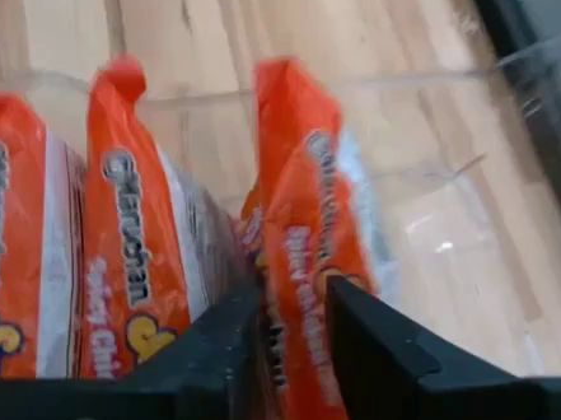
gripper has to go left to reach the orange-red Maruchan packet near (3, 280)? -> Yes
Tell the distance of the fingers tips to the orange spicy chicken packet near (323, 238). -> 16 mm
